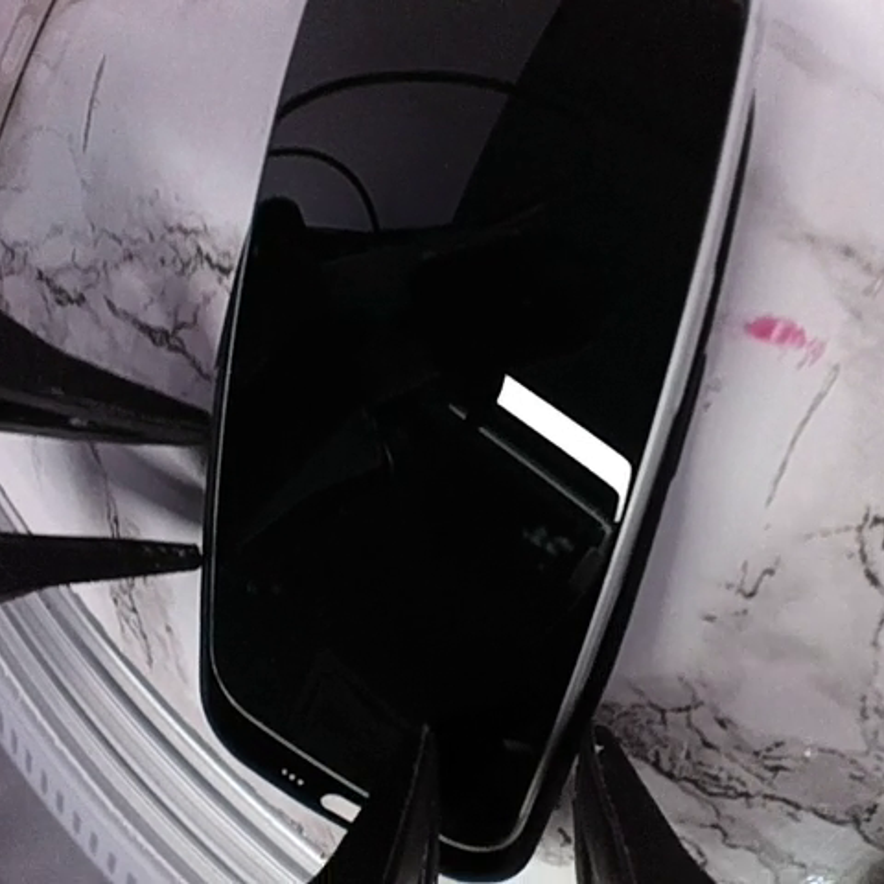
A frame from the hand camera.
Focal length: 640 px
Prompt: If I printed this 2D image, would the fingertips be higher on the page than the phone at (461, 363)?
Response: No.

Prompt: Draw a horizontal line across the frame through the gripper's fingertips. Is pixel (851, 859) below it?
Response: Yes.

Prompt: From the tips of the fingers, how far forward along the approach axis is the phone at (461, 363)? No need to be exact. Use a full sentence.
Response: Ignoring sideways offset, the phone at (461, 363) is ahead of the fingertips along the tool axis by 0.02 m.

